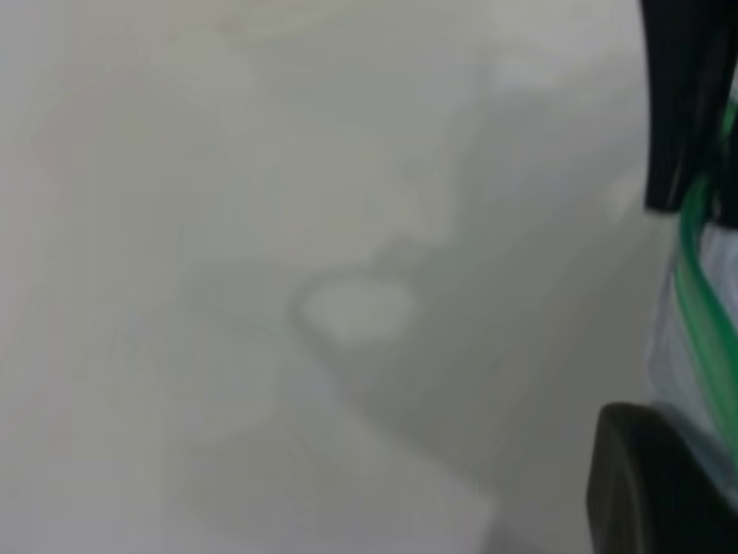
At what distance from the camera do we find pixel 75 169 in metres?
0.365

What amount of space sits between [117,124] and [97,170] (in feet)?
0.098

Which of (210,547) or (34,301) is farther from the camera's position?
(34,301)

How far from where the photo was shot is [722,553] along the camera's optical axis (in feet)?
0.278

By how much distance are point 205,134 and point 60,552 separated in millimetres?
200

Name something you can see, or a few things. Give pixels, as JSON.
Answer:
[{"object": "strip", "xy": [711, 344]}]

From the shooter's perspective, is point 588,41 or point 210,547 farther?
point 588,41

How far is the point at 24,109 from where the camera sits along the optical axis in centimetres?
38.7

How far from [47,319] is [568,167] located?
239mm

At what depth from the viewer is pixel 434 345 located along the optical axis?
30.5 cm

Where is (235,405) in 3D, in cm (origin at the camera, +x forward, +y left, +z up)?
(29.3, 5.2, -5.0)

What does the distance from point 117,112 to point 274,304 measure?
14.4 cm

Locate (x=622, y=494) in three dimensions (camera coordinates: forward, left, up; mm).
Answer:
(103, -34, -30)

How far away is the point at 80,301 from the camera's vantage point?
1.058ft

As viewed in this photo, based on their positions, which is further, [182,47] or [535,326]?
[182,47]

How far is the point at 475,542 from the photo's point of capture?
0.858 feet

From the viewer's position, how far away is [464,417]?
0.944ft

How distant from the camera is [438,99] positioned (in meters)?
0.381
